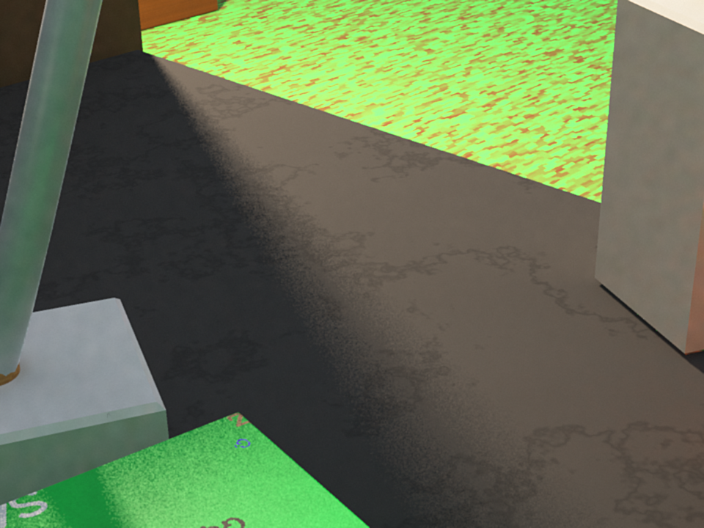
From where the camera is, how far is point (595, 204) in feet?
1.666

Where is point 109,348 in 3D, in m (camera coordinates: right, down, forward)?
(-0.071, 0.025, 0.357)

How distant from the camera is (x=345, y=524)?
0.265 meters

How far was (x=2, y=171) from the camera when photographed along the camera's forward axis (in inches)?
21.70

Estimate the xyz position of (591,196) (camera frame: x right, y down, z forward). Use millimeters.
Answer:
(390, -109, 1988)

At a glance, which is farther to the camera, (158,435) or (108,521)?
(158,435)

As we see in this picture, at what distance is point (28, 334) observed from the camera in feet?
1.198

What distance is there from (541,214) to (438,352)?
4.63 inches

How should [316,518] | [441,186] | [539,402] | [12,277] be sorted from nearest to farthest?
1. [316,518]
2. [12,277]
3. [539,402]
4. [441,186]

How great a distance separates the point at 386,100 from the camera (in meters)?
2.423

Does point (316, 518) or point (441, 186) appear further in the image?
point (441, 186)

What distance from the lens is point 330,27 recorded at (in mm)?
2883

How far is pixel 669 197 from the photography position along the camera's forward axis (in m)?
0.390

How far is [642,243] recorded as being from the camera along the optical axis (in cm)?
41.0

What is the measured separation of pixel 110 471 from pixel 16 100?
0.395m

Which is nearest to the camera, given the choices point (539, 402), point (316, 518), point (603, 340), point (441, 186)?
point (316, 518)

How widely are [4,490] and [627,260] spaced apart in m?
0.220

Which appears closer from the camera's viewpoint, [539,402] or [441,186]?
[539,402]

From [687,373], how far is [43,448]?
20.1 centimetres

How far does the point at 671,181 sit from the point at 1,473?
220mm

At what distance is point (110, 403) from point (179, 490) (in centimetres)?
6.2

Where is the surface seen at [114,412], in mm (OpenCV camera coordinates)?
(-64, 40, 328)

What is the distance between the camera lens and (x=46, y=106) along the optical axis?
0.991 feet
